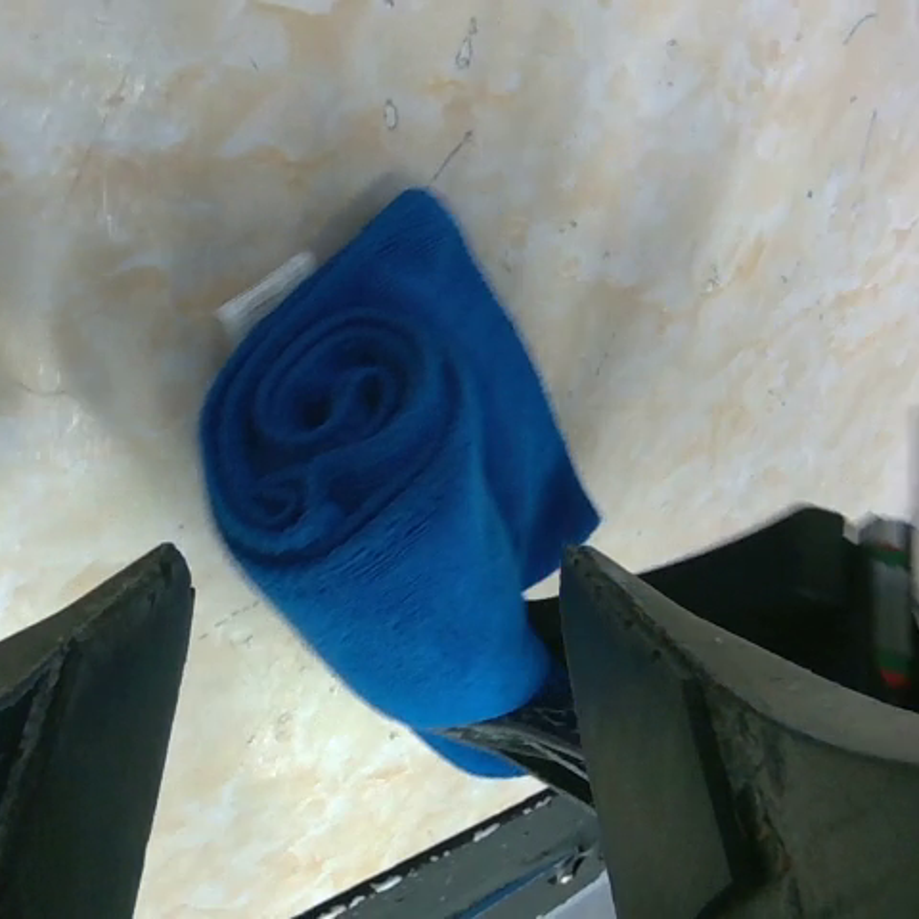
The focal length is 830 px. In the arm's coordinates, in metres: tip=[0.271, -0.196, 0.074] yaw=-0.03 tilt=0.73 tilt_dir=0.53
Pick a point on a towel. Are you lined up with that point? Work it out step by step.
Towel: at (397, 496)
Where the gripper would land if lowered straight down: (260, 477)
Offset right in the picture ≈ 0.020 m
Offset up in the picture ≈ -0.001 m
Picture right, in the arm's axes = (cos(yaw), sin(yaw)) = (cos(-0.03), sin(-0.03)) = (1.000, -0.030)
Picture up, in the arm's axes = (-sin(yaw), cos(yaw)) = (0.030, 1.000)
Move = offset right × picture right + offset up × picture up = 0.020 × (1.000, -0.030) + (-0.001) × (0.030, 1.000) = (0.020, -0.002) m
New position = tip + move = (0.271, -0.196) + (0.020, -0.002) = (0.291, -0.198) m
Length of the move = √(0.020² + (-0.002)²) = 0.02010 m
Lined up (within 0.02 m)? 0.02010 ≥ 0.02, so no
